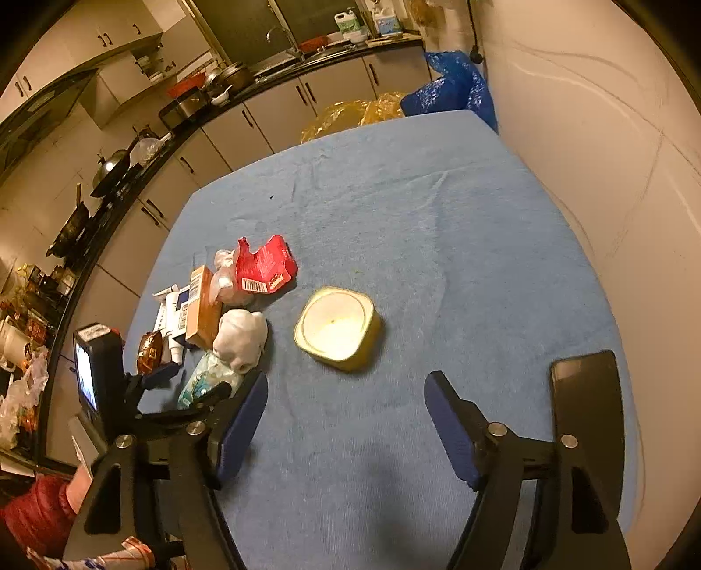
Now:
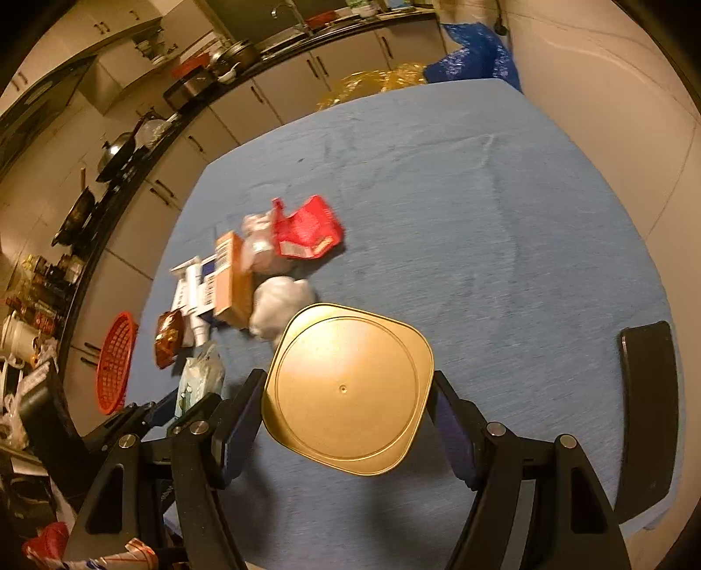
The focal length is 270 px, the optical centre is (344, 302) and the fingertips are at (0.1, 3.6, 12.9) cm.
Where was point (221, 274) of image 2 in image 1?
[192, 304]
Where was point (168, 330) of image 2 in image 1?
[149, 349]
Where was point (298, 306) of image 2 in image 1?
[251, 334]
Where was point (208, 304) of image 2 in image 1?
[182, 328]
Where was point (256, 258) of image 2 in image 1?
[220, 291]
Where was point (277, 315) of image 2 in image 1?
[234, 341]
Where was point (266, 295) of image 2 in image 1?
[226, 324]
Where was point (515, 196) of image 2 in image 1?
[456, 233]
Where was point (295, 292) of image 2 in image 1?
[250, 322]
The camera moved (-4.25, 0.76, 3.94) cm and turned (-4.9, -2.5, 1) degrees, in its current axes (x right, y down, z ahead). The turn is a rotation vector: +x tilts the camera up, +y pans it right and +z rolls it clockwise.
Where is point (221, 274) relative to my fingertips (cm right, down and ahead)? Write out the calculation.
In image 1: (192, 304)
Lens distortion: too large to triangulate
Depth ≈ 25.3 cm
Right of the camera ≈ -12.5 cm
Down from the camera ≈ -2.9 cm
From the fingertips = (right, down, depth) − fingertips = (-12.5, -2.9, 25.3) − (0.1, 3.6, 12.9) = (-12.6, -6.5, 12.4) cm
Would the fingertips close on that exact spot? no
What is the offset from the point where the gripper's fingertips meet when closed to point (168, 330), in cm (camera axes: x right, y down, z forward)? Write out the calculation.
In image 1: (149, 349)
Lens distortion: too large to triangulate
Depth ≈ 26.4 cm
Right of the camera ≈ -20.3 cm
Down from the camera ≈ 3.2 cm
From the fingertips = (right, down, depth) − fingertips = (-20.3, 3.2, 26.4) − (0.1, 3.6, 12.9) = (-20.4, -0.4, 13.5) cm
Would the fingertips close on that exact spot? no
